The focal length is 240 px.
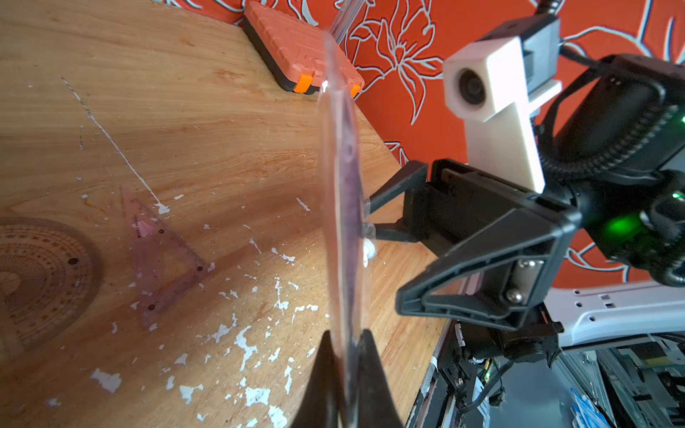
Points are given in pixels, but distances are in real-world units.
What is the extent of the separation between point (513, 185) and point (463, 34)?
0.605 m

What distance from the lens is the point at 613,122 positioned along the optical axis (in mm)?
127

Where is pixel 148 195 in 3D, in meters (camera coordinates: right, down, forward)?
(-0.206, -0.011, 0.249)

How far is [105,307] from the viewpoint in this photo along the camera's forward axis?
0.623 feet

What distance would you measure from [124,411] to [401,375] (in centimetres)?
28.8

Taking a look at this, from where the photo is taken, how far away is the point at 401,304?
128 mm

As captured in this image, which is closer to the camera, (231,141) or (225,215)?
(225,215)

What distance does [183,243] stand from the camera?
0.802ft

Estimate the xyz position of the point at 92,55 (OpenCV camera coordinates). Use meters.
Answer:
(-0.309, -0.172, 0.291)

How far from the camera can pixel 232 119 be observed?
376 mm

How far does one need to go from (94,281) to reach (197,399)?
122 millimetres

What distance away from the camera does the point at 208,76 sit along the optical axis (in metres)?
0.393

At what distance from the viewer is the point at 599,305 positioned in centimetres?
33.2

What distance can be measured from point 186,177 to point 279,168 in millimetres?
132

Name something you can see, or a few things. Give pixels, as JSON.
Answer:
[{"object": "pouch", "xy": [339, 177]}]

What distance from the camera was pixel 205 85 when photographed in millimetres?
378

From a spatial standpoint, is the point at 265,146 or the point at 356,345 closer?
the point at 356,345

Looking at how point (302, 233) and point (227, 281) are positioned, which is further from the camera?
point (302, 233)
